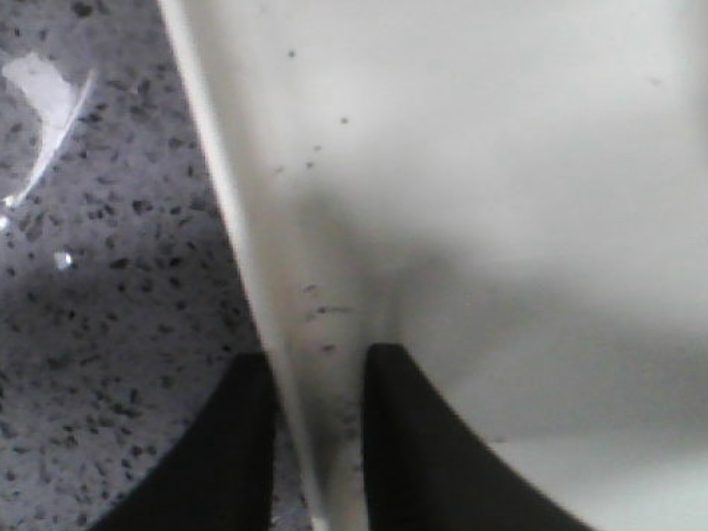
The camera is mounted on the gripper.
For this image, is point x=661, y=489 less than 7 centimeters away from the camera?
nope
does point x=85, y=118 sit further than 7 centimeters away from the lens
yep
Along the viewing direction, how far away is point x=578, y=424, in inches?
5.3 inches
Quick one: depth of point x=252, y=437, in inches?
3.6 inches
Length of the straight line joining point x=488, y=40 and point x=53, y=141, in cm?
7.5 centimeters
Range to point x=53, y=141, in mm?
120 millimeters
